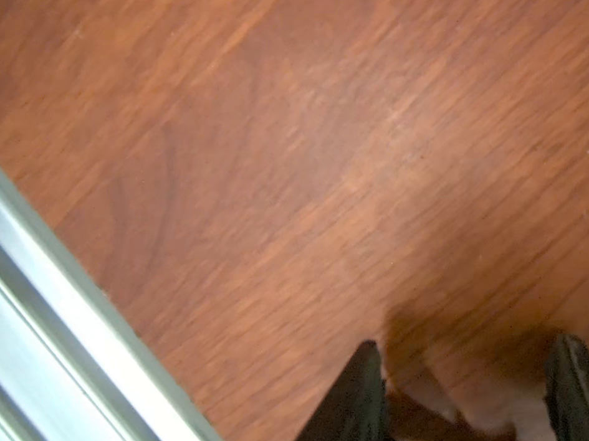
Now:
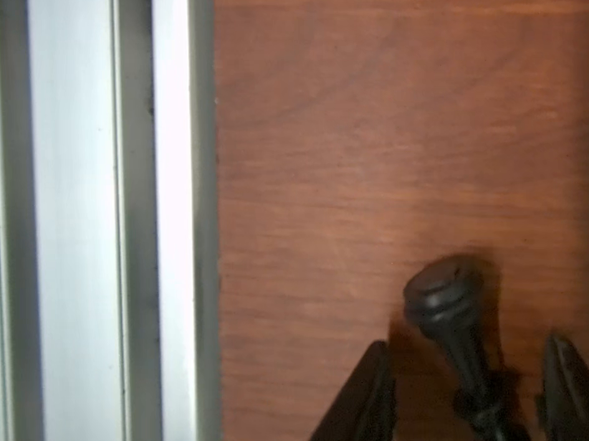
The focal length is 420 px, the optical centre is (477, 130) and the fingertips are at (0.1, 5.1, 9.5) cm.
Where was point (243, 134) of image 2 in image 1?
[139, 301]
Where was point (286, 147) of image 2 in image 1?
[170, 288]
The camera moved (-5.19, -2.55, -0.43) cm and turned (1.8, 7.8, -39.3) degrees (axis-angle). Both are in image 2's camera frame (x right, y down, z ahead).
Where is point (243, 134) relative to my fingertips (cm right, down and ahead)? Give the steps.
In image 1: (139, 301)
Lens distortion: small
Without the rotation = (139, 301) rotated by (-1.8, -7.8, 39.3) degrees = (-11, 28)
Shift in x = -11 - 243 = -254 px
Pixels from centre = -11 - 477 = -488 px
Depth = (focal length · move right - pixels from centre · move ahead) / shift = (420 · (-5.19) - (-488) · (-0.43)) / (-254) = (-2179.8 - 209.84) / (-254) = -2389.64 / (-254) = 9.4 cm
Right of the camera = (x - centre x) · depth / focal length = (243 - 477) · 9.4 / 420 = -5.2 cm
Down from the camera = (y - centre y) · depth / focal length = (134 - 130) · 9.4 / 420 = 0.1 cm
From the fingertips = (right, down, depth) - fingertips = (-5.2, 0.1, 9.4) - (0.1, 5.1, 9.5) = (-5.3, -5.0, -0.1) cm
Would closing now pinch that exact spot? no
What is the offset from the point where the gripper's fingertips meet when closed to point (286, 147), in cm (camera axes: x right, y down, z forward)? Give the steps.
In image 1: (170, 288)
Lens distortion: small
Without the rotation = (170, 288) rotated by (-1.8, -7.8, 39.3) degrees = (32, 40)
Shift in x = 32 - 286 = -254 px
Pixels from centre = 32 - 477 = -445 px
Depth = (focal length · move right - pixels from centre · move ahead) / shift = (420 · (-5.19) - (-445) · (-0.43)) / (-254) = (-2179.8 - 191.35) / (-254) = -2371.15 / (-254) = 9.3 cm
Right of the camera = (x - centre x) · depth / focal length = (286 - 477) · 9.3 / 420 = -4.2 cm
Down from the camera = (y - centre y) · depth / focal length = (147 - 130) · 9.3 / 420 = 0.4 cm
From the fingertips = (right, down, depth) - fingertips = (-4.2, 0.4, 9.3) - (0.1, 5.1, 9.5) = (-4.3, -4.7, -0.2) cm
Would closing now pinch that exact spot? no
